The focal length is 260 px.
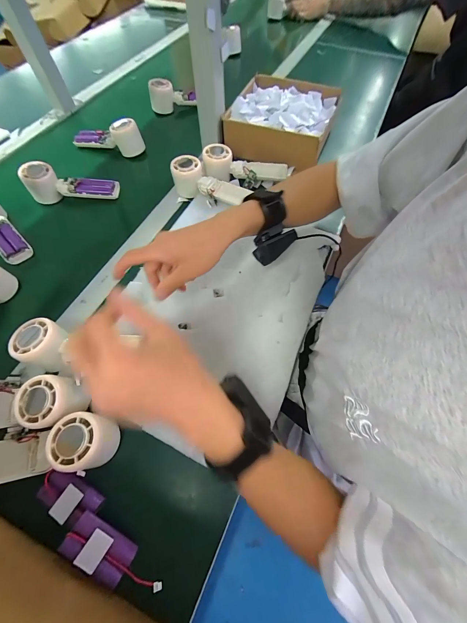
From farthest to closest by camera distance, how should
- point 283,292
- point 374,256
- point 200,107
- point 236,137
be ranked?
point 200,107
point 236,137
point 283,292
point 374,256

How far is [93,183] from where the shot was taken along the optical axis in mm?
499

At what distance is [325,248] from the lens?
44.4 centimetres

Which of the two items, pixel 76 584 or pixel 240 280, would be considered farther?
pixel 240 280

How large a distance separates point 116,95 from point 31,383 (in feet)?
2.711

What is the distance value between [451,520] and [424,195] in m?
0.255

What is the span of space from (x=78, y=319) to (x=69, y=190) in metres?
0.278

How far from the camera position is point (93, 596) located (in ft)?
0.750

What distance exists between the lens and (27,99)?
30.77 inches

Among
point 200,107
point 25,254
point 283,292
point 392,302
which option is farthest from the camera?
point 200,107

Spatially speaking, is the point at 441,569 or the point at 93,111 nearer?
the point at 441,569

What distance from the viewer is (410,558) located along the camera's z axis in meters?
0.172

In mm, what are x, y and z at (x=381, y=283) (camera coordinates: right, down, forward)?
(140, -26, 243)

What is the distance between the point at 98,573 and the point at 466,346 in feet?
1.186

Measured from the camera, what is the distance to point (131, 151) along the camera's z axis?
0.569 meters

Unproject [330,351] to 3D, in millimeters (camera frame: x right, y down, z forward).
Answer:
(112, 47, 297)

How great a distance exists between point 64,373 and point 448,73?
151.1 cm

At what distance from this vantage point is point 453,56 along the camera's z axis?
3.095ft

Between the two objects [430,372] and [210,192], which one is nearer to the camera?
[430,372]

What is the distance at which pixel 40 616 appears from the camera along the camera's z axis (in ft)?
0.615

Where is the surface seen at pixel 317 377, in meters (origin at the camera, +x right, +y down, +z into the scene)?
(0.107, 0.084, 0.329)

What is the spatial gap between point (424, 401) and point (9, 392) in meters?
0.429

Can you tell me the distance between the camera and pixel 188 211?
48.0cm
